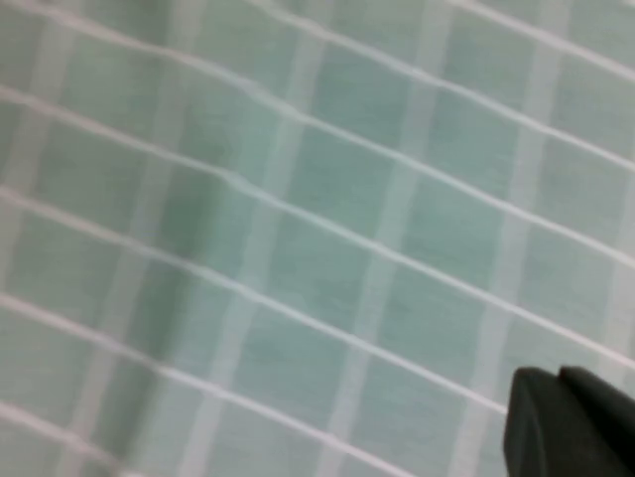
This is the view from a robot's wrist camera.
The distance between the lens and the surface at 95,230 is 22.8 centimeters.
The distance between the lens and the surface at 358,78 is 24.6 centimeters.
The distance between the lens and the surface at 88,26 is 24.0 centimeters.
The distance between the lens and the surface at 266,210 is 23.4 centimeters.
